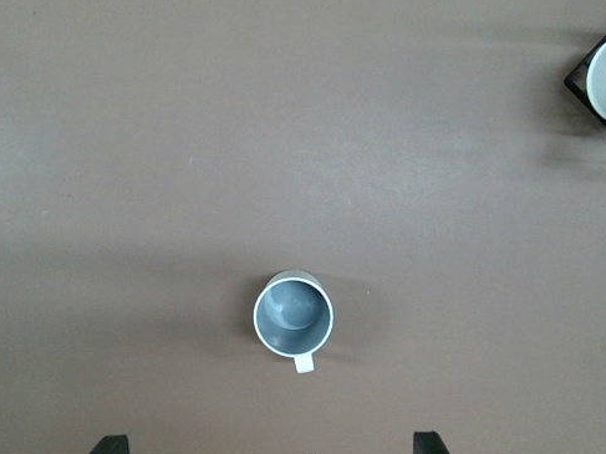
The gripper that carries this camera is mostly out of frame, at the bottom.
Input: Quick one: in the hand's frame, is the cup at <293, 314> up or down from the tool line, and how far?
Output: down: 4.6 centimetres
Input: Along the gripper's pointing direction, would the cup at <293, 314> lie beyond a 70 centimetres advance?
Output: no
